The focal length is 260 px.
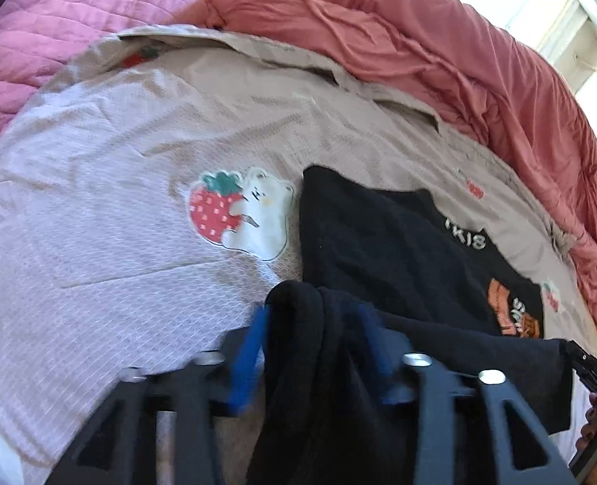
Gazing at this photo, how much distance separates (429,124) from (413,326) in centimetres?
45.3

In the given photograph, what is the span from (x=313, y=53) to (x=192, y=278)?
41.8 cm

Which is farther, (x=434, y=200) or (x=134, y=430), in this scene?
(x=434, y=200)

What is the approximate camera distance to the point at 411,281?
7.16 inches

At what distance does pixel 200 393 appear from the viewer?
2.43 inches

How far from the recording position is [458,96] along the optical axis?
17.49 inches

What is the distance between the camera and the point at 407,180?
299 millimetres

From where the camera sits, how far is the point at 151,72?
24.4 centimetres

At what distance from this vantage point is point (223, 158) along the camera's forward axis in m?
0.22

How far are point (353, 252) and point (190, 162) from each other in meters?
0.15

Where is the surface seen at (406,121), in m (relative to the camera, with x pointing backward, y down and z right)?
(-0.414, -0.223, 0.196)

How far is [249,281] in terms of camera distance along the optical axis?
6.63 inches

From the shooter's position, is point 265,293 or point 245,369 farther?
point 265,293

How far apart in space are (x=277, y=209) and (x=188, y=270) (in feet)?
0.29

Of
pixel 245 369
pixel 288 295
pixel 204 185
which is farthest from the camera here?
pixel 204 185

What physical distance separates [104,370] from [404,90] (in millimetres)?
604

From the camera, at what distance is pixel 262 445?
3.66 inches

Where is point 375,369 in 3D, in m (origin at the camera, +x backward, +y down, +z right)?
(-0.076, 0.042, 0.025)

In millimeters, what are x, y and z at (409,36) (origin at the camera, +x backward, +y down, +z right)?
(-393, -448, 230)

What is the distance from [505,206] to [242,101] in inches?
20.70

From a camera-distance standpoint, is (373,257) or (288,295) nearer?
(288,295)

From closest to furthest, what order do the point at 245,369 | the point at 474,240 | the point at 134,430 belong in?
the point at 134,430 < the point at 245,369 < the point at 474,240

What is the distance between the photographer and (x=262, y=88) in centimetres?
30.7
